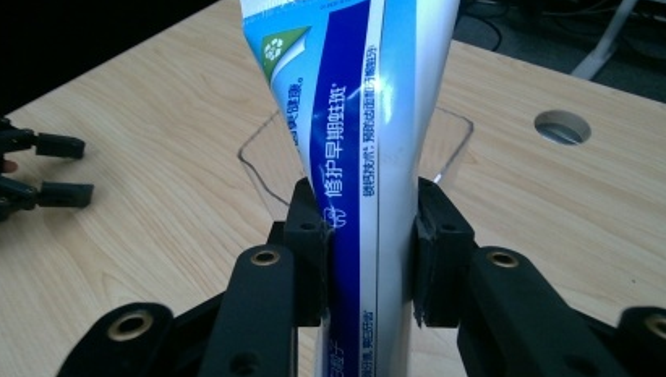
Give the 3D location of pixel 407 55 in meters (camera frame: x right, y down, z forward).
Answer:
(0.016, -0.029, 0.077)

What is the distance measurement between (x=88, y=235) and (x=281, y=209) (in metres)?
0.214

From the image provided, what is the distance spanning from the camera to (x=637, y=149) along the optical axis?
0.312 m

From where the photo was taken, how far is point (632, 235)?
0.864 feet

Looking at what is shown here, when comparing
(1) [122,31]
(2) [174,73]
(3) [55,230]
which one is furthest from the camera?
(1) [122,31]

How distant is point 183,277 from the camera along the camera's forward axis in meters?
0.283

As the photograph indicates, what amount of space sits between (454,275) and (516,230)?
23.1cm

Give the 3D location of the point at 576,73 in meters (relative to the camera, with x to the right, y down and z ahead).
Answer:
(0.906, -0.429, 1.299)

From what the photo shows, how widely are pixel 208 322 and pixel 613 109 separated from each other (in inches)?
16.64

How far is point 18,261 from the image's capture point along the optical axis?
0.310 metres

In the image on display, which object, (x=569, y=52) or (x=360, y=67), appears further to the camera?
(x=569, y=52)

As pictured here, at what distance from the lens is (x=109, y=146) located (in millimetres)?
393

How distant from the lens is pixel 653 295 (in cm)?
23.6

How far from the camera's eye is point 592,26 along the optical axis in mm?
1501

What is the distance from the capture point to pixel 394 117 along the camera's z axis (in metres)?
0.078

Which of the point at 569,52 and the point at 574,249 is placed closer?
the point at 574,249

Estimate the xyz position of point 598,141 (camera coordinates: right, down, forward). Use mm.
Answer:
(246, -43, 322)

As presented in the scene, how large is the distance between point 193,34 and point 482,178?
0.462 meters

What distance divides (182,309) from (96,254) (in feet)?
0.348

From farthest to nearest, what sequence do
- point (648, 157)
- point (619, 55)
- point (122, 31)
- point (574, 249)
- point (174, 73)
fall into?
point (619, 55) > point (122, 31) > point (174, 73) > point (648, 157) > point (574, 249)

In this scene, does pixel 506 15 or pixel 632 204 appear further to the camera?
pixel 506 15

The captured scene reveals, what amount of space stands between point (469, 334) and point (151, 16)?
0.844 m

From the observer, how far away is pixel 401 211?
8.1cm
